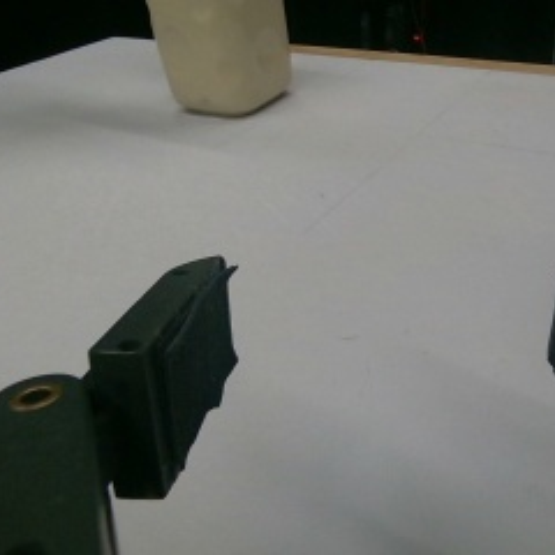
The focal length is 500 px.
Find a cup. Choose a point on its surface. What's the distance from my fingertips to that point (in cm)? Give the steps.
Where the fingertips would meet: at (390, 306), depth ≈ 11.2 cm
Cup: at (218, 54), depth ≈ 34.9 cm
Forward = object depth - fingertip depth = 34.9 - 11.2 = 23.7 cm
Right of the fingertips ≈ -10.1 cm
Down from the fingertips ≈ -16.2 cm
Straight-line distance = √(forward² + right² + down²) = √(23.7² + (-10.1)² + (-16.2)²) = 30.4 cm
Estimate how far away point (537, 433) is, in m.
0.151
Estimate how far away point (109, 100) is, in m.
0.443
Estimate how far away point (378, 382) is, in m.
0.172
